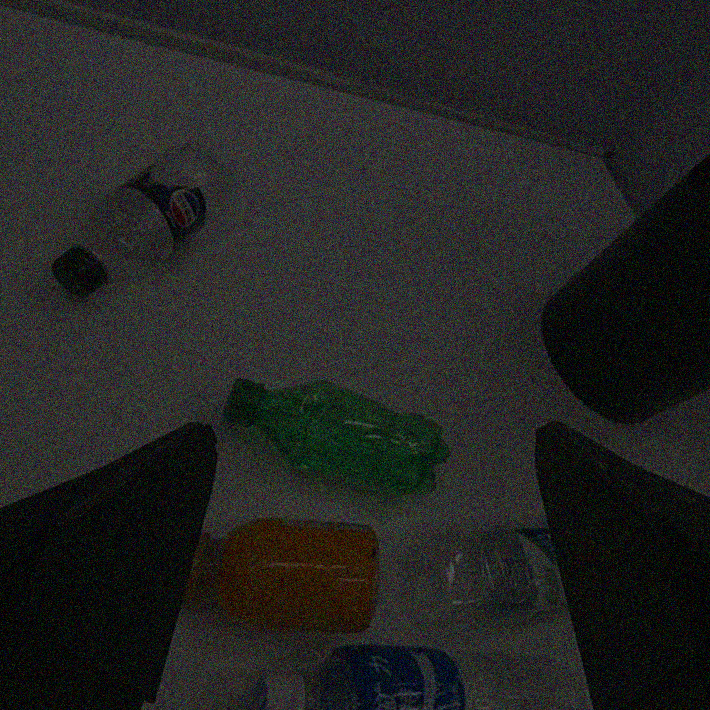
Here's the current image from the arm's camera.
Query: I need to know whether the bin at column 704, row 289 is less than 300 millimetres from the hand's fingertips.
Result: no
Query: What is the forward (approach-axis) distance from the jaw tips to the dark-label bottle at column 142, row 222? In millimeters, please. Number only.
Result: 247
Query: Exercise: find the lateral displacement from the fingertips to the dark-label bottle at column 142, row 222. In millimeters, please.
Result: 170 left
